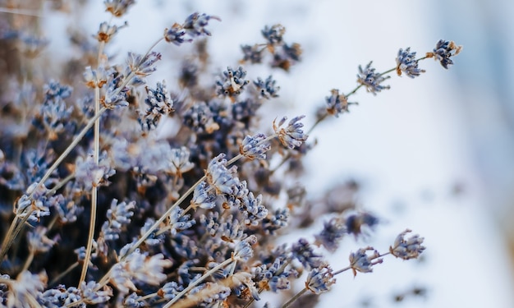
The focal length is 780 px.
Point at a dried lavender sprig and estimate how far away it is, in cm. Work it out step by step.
Pixel: (171, 209)
Endpoints: (100, 280), (276, 134)
Size in pixels = √((276 - 100)² + (280 - 134)²) = 229 px
Real size ≈ 8.3 cm
Distance = focal length × real size / size in pixels = 780 × 8.3 / 229 = 28.3 cm
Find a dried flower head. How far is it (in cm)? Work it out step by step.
Pixel: (445, 52)
Endpoints: (427, 57), (461, 46)
Size in pixels = √((461 - 427)² + (57 - 46)²) = 36 px
Real size ≈ 1.4 cm
Distance = focal length × real size / size in pixels = 780 × 1.4 / 36 = 30.3 cm
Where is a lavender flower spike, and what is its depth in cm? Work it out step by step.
Pixel: (291, 132)
Endpoints: (275, 119), (302, 142)
Size in pixels = √((302 - 275)² + (142 - 119)²) = 35 px
Real size ≈ 1.3 cm
Distance = focal length × real size / size in pixels = 780 × 1.3 / 35 = 29.0 cm
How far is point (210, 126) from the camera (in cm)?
33.6
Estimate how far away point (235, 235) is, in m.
0.296
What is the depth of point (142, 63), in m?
0.284
